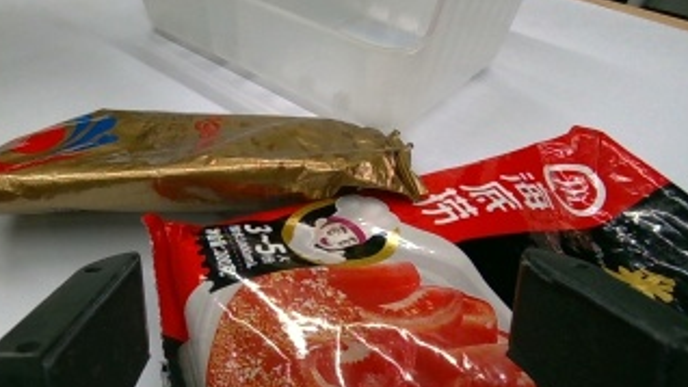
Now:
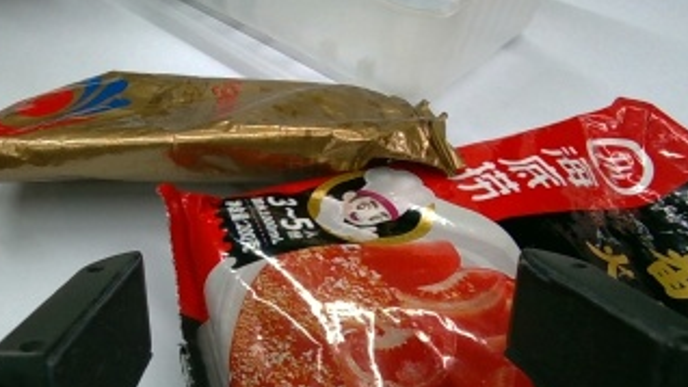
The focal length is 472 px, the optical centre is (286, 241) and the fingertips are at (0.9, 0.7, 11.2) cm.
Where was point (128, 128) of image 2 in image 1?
[116, 163]
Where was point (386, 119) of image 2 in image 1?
[357, 150]
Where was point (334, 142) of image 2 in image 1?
[306, 172]
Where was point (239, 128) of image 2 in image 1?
[218, 161]
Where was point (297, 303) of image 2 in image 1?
[268, 322]
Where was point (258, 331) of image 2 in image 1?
[233, 349]
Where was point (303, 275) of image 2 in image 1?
[275, 296]
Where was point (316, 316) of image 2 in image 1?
[286, 334]
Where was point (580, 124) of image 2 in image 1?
[538, 151]
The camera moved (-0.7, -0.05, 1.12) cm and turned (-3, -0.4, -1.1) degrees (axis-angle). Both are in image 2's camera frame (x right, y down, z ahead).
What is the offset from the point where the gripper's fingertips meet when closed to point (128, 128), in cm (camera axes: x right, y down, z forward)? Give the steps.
Same point in image 1: (116, 163)
Lens distortion: small
Corrected for the turn = (116, 163) rotated by (3, 0.4, 1.1) degrees = (120, 134)
Shift in x = 120 − 128 = -8 px, too small to triangulate
Depth by eye ≈ 16.1 cm
Right of the camera = (x − centre x) × depth ÷ focal length = (128 − 286) × 16.1 ÷ 472 = -5.4 cm
Down from the camera = (y − centre y) × depth ÷ focal length = (128 − 241) × 16.1 ÷ 472 = -3.9 cm
From the fingertips = (right, down, depth) − fingertips = (-5.4, -3.9, 16.1) − (0.9, 0.7, 11.2) = (-6.3, -4.6, 4.9) cm
Would the fingertips close on that exact spot? no
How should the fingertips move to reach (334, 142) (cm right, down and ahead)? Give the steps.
Same point in image 1: (306, 172)
Lens distortion: small
Corrected for the turn = (306, 172) rotated by (3, 0.4, 1.1) degrees = (311, 147)
Shift in x = 311 − 334 = -23 px
Pixels from centre = 311 − 286 = 25 px
Depth = (focal length × move right − pixels from centre × move ahead) ÷ shift = (472 × (-0.7) − 25 × 1.12) ÷ (-23) = (-330.4 − 28) ÷ (-23) = -358.4 ÷ (-23) = 15.6 cm
Right of the camera = (x − centre x) × depth ÷ focal length = (334 − 286) × 15.6 ÷ 472 = 1.6 cm
Down from the camera = (y − centre y) × depth ÷ focal length = (142 − 241) × 15.6 ÷ 472 = -3.3 cm
From the fingertips = (right, down, depth) − fingertips = (1.6, -3.3, 15.6) − (0.9, 0.7, 11.2) = (0.7, -4.0, 4.4) cm
Would the fingertips close on that exact spot? no
